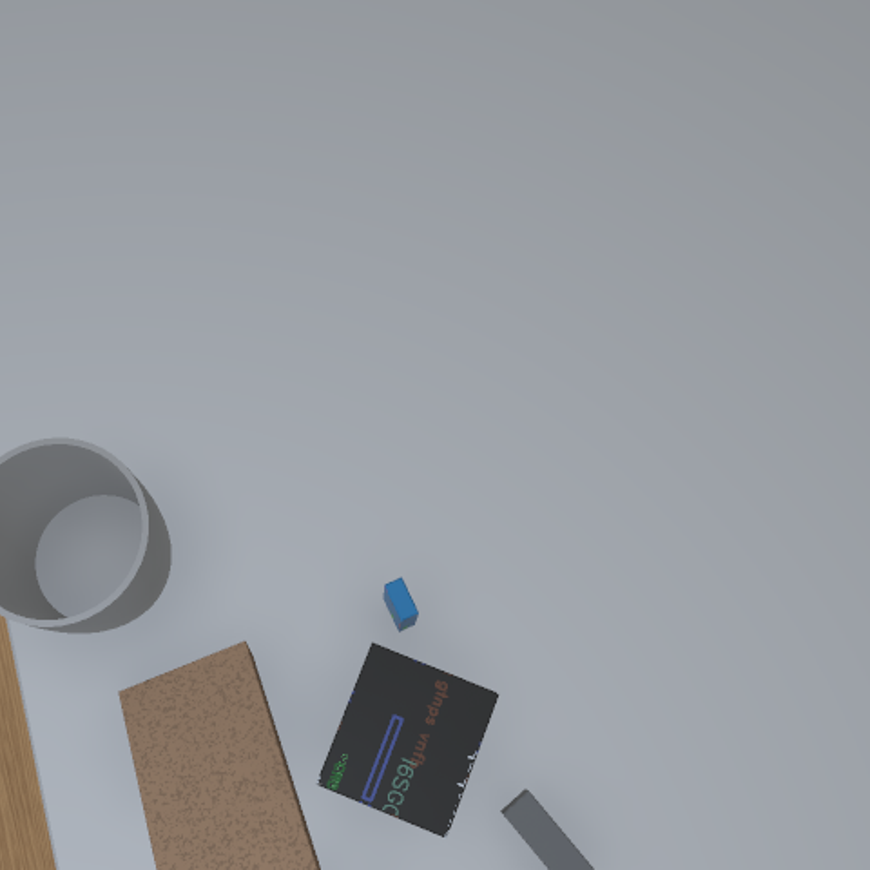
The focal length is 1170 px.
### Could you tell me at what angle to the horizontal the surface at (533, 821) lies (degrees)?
0

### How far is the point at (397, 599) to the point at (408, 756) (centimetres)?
10.1

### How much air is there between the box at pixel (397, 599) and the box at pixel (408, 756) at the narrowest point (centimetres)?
1.9

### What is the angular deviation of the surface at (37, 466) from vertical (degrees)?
1

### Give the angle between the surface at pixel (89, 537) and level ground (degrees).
0

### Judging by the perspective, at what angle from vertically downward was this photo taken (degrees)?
14

